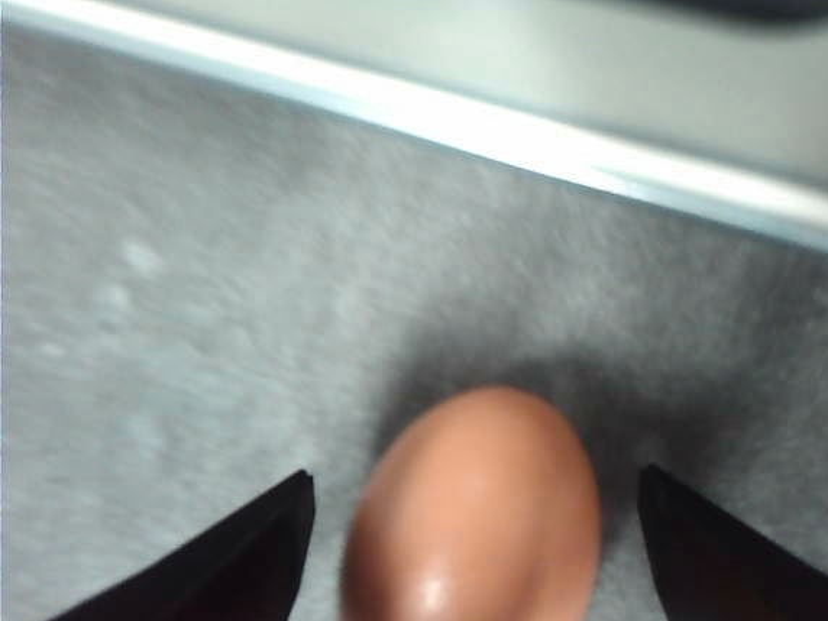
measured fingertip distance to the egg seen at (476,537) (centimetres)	2.1
